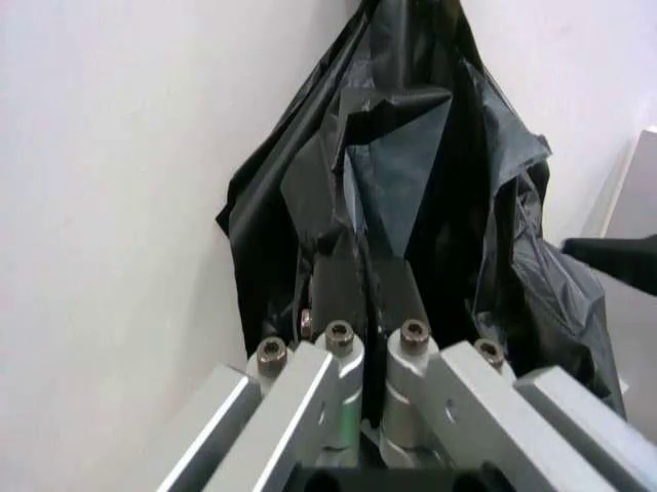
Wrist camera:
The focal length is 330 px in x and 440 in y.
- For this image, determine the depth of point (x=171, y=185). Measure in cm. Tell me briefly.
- Looking through the camera, point (x=171, y=185) is about 23.0 centimeters away.
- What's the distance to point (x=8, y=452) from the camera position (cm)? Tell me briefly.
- The distance between the lens and point (x=8, y=452) is 23.5 centimeters.
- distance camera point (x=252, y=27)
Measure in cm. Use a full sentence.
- From where the picture was taken, point (x=252, y=27) is about 22.1 centimeters away.
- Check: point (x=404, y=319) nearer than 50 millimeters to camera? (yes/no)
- no
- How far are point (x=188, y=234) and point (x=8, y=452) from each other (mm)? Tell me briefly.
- The 3D distance between point (x=188, y=234) and point (x=8, y=452) comes to 173 millimeters.
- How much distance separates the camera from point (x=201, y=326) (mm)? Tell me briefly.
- Along the camera's viewing axis, point (x=201, y=326) is 277 millimeters out.
